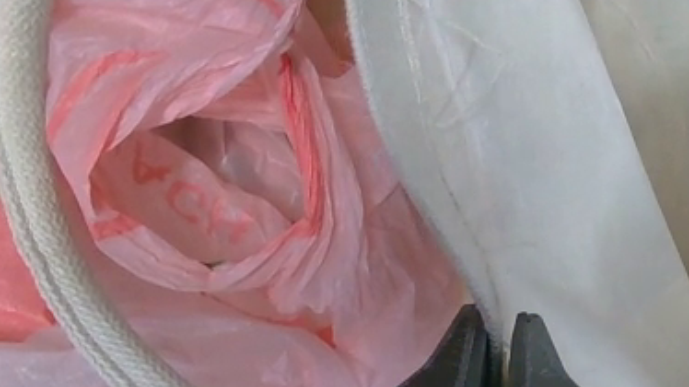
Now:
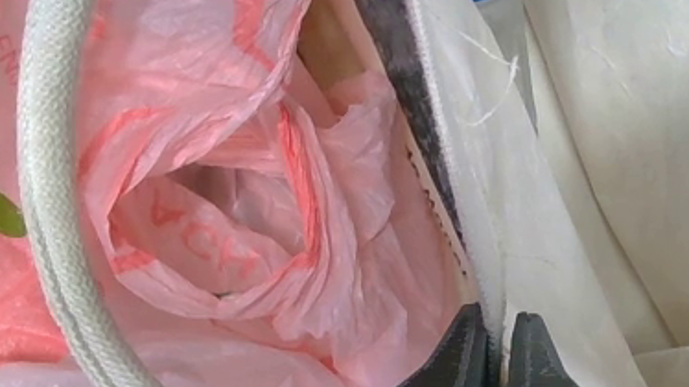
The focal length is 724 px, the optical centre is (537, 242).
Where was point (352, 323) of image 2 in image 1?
[354, 296]
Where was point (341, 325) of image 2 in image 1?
[344, 299]
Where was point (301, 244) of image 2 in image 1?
[299, 206]
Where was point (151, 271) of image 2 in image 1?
[137, 238]
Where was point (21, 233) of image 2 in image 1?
out of view
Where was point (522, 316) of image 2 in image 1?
on the gripper
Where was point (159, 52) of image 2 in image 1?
out of view
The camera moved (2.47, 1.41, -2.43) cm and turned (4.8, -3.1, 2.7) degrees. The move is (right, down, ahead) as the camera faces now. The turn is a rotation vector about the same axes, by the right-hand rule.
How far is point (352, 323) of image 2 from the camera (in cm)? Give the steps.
Same point in image 1: (354, 296)
Lens distortion: small
Corrected for the turn = (354, 296) rotated by (-4.8, 3.1, -2.7) degrees = (398, 364)
Disparity in x = 398 - 352 = 46 px
Pixels from centre = 398 - 537 = -139 px
Depth = (focal length * move right - pixels from centre * move ahead) / disparity = (724 * 2.47 - (-139) * (-2.43)) / 46 = (1788.28 - 337.77) / 46 = 1450.51 / 46 = 31.5 cm
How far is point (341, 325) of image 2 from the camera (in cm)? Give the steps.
Same point in image 1: (344, 299)
Lens distortion: small
Corrected for the turn = (344, 299) rotated by (-4.8, 3.1, -2.7) degrees = (388, 368)
Disparity in x = 388 - 341 = 47 px
Pixels from centre = 388 - 537 = -149 px
Depth = (focal length * move right - pixels from centre * move ahead) / disparity = (724 * 2.47 - (-149) * (-2.43)) / 47 = (1788.28 - 362.07) / 47 = 1426.21 / 47 = 30.3 cm
